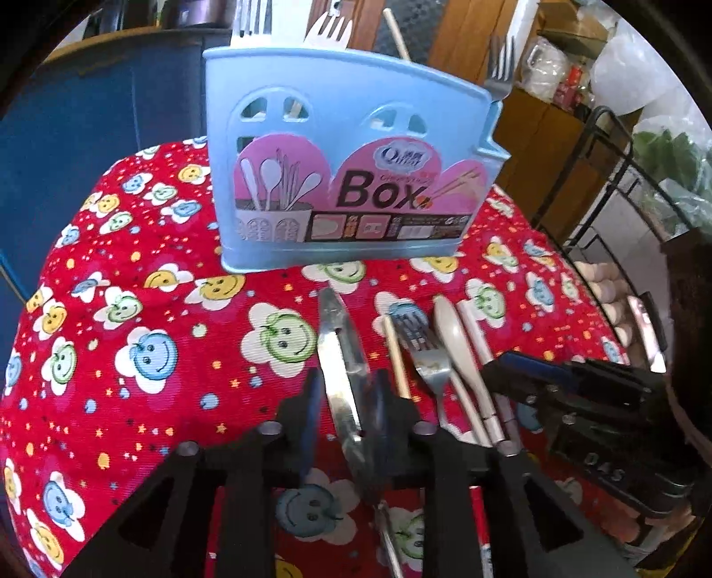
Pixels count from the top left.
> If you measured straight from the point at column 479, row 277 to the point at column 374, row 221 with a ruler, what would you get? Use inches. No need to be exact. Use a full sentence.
Measured in 3D, the distance from the point at column 479, row 277 to the point at column 374, row 221 is 4 inches.
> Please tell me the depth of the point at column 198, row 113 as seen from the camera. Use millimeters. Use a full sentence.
In camera coordinates, the point at column 198, row 113 has a depth of 691 millimeters.
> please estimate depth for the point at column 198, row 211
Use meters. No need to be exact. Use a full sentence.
The estimated depth of the point at column 198, row 211 from the camera is 0.21 meters.
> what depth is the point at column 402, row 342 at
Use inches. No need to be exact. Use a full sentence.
Looking through the camera, the point at column 402, row 342 is about 6 inches away.
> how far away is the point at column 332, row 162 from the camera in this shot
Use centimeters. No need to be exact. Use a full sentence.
Measured from the camera, the point at column 332, row 162 is 12 centimeters away.
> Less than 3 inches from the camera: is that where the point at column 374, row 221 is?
Nope.
